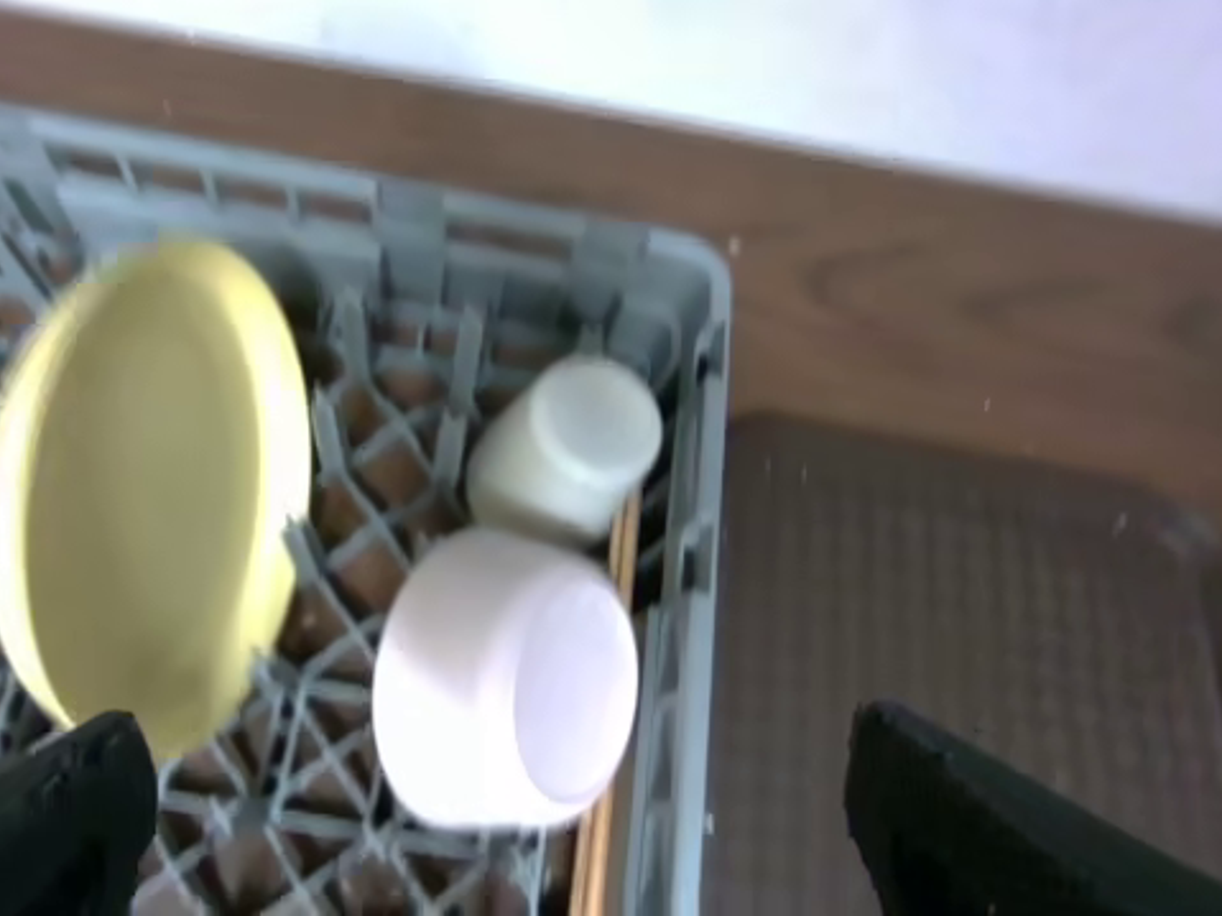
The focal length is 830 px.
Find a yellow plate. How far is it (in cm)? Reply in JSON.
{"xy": [146, 445], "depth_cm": 30.5}
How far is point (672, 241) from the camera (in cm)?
37.9
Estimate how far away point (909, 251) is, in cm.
51.5
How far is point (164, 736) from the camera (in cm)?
29.6
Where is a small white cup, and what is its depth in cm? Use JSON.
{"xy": [503, 677], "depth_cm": 27.8}
